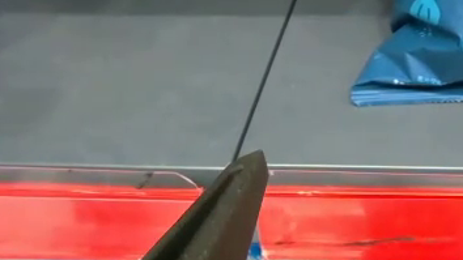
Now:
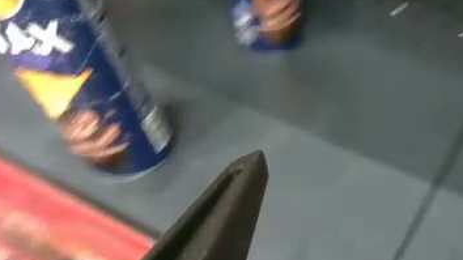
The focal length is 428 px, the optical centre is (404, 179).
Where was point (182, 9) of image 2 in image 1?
out of view
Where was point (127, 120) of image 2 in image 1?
out of view
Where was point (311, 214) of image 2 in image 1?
[135, 84]
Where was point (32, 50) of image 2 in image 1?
out of view
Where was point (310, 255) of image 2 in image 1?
[144, 120]
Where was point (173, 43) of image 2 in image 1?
out of view
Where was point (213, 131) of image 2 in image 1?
out of view
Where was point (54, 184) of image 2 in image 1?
out of view
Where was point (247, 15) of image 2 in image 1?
out of view
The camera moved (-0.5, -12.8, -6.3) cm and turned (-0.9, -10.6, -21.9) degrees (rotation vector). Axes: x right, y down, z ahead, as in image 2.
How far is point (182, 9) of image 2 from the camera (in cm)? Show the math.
In image 1: out of view, so can't triangulate
Depth by eye: about 46.6 cm
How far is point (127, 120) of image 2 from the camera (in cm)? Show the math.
In image 1: out of view, so can't triangulate
Depth by eye: about 29.6 cm
